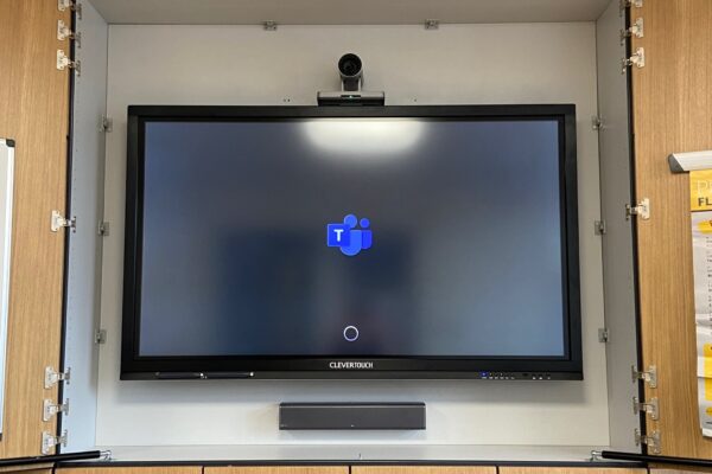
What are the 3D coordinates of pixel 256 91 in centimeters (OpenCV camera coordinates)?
(-47, -69, 278)

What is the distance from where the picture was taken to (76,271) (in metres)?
2.45

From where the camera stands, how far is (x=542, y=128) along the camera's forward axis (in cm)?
260

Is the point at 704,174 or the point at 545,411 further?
the point at 545,411

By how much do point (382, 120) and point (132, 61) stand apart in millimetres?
1255

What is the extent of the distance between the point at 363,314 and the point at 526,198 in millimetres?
882

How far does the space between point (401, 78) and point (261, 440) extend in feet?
5.87

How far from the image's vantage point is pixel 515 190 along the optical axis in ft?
8.45

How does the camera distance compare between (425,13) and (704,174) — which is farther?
(425,13)

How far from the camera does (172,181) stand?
8.52 feet

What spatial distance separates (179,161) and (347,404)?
1.31 metres

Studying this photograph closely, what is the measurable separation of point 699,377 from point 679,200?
66 cm

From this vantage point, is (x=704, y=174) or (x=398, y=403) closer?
(x=704, y=174)

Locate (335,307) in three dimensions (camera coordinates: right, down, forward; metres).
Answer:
(-0.09, 0.31, 2.55)

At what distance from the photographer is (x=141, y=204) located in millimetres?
2586

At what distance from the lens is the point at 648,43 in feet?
7.61

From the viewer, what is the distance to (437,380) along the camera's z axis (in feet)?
8.61

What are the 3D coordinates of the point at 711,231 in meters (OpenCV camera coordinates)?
(1.30, -0.02, 2.13)

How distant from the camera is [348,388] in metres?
2.61

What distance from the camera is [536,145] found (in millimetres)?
2590

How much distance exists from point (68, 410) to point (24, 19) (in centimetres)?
154
